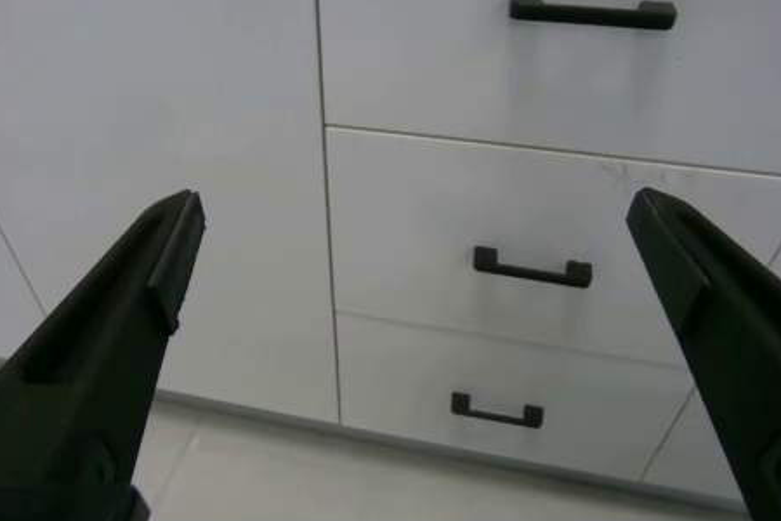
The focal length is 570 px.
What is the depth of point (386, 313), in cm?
58.1
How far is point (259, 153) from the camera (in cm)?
49.3
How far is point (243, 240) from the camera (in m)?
0.555
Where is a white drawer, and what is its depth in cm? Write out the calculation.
Position in the image: (610, 400)
Endpoints: (340, 372), (669, 426)
Size in pixels = √((669 − 340)² + (426 − 372)²) = 333 px
True size ≈ 36.0 cm
Depth = focal length × true size ÷ size in pixels = 570 × 36.0 ÷ 333 = 61.6 cm
